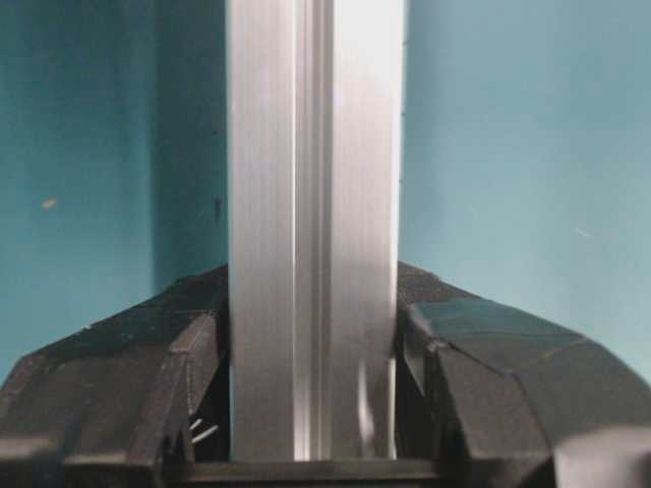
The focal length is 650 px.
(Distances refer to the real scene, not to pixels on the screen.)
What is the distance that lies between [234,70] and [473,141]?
0.301 ft

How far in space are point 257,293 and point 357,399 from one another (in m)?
0.025

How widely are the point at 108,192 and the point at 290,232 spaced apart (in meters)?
0.086

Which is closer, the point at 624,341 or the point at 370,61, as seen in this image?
the point at 370,61

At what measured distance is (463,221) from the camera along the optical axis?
0.593ft

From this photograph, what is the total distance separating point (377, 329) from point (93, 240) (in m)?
0.101

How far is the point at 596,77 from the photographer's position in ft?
0.573

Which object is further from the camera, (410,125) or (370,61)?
(410,125)

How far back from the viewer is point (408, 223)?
0.592 feet

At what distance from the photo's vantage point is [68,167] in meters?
0.176

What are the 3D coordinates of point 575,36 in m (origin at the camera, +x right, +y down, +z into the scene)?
(0.070, -0.055, 0.173)

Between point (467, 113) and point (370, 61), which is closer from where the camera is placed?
point (370, 61)

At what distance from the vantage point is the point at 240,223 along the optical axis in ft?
0.357

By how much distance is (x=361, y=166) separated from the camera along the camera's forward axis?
4.22 inches

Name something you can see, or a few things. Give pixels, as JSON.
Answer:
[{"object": "rail", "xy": [316, 182]}]

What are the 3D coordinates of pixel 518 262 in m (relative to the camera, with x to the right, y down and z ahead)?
(0.058, 0.006, 0.183)

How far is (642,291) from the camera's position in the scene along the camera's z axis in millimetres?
184

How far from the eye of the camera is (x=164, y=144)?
0.573 feet
